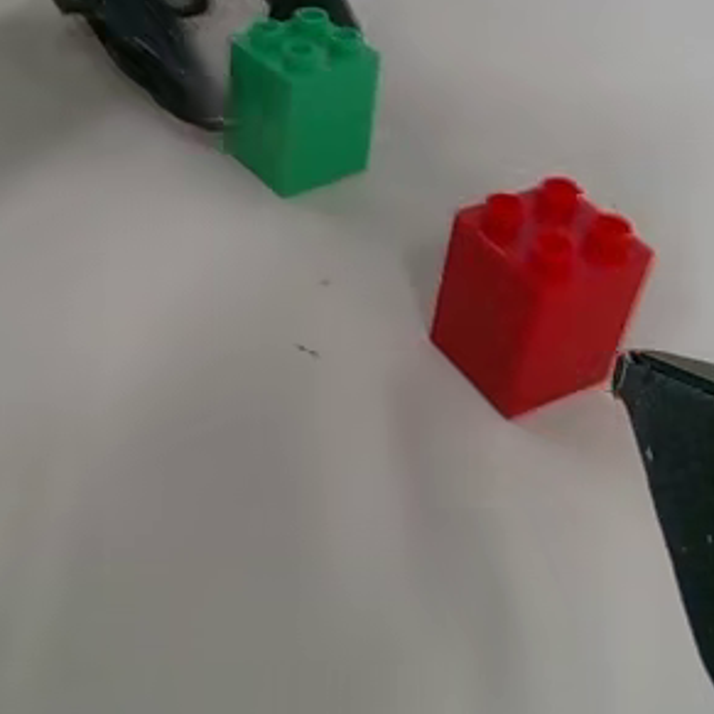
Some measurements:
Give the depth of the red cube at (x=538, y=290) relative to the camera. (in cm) 20.4 cm
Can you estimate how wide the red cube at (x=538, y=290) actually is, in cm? 4.3 cm
